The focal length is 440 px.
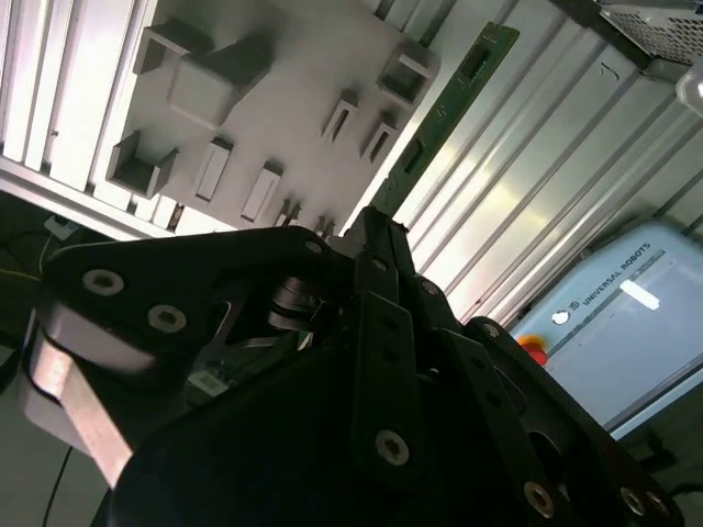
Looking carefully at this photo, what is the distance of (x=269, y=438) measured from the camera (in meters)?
0.065

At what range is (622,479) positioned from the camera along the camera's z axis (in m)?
0.087

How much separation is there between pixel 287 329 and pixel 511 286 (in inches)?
15.44

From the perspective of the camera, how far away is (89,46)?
0.337 meters

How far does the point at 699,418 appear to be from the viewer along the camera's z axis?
5.754ft

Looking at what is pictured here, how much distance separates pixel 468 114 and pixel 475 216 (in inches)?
3.84

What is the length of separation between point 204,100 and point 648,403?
585 millimetres

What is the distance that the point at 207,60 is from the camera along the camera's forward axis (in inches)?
8.48

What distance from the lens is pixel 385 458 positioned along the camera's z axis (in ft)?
0.210

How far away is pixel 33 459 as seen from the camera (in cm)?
140.5

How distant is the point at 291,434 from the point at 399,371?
0.025 metres

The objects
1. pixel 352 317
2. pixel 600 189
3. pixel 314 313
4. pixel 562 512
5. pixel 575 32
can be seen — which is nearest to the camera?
pixel 562 512

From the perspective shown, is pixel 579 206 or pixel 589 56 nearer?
pixel 589 56

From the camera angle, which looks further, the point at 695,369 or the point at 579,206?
the point at 695,369

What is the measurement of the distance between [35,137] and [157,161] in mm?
108

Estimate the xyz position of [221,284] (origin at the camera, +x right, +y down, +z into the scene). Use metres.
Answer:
(-0.027, 0.005, 0.093)

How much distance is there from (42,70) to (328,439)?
16.25 inches

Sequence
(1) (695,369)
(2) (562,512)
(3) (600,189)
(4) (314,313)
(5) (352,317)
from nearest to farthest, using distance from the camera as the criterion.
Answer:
(2) (562,512) → (5) (352,317) → (4) (314,313) → (3) (600,189) → (1) (695,369)

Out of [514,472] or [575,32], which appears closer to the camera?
[514,472]

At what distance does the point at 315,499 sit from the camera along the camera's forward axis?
61mm

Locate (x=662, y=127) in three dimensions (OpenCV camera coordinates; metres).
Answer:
(0.267, -0.113, 0.366)

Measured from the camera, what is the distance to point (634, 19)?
28.4 cm

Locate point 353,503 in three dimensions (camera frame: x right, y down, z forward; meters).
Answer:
(0.000, 0.035, 0.062)
